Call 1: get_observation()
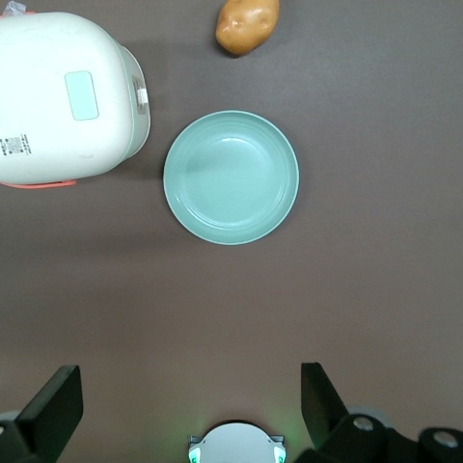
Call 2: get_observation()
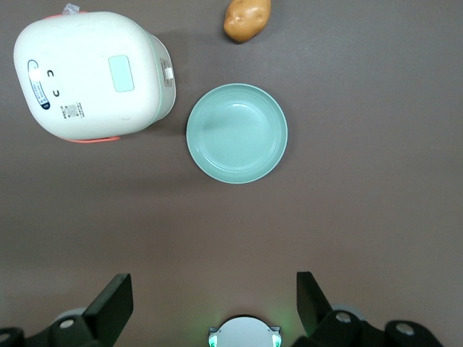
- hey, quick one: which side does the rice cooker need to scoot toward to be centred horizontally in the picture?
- right
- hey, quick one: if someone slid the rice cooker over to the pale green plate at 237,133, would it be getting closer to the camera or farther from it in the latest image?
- farther
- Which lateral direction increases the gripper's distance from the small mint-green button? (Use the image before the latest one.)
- right
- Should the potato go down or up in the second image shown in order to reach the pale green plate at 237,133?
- down
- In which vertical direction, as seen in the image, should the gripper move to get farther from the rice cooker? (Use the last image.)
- down
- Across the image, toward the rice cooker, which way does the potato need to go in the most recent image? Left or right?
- left
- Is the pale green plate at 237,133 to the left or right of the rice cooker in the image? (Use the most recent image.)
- right
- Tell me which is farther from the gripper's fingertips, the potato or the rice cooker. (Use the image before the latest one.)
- the potato
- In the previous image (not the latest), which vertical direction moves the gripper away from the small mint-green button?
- down
